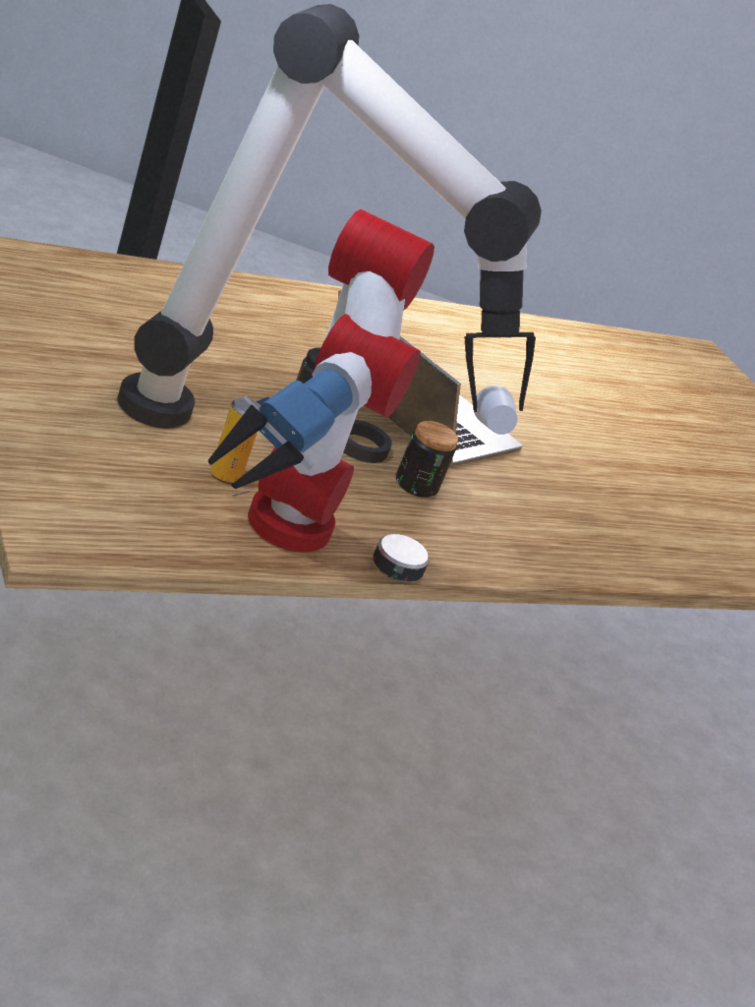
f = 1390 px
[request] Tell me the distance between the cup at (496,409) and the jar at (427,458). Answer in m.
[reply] 0.26
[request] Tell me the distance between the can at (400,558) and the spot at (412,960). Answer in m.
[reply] 0.94
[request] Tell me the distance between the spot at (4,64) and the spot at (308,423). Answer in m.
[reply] 3.95
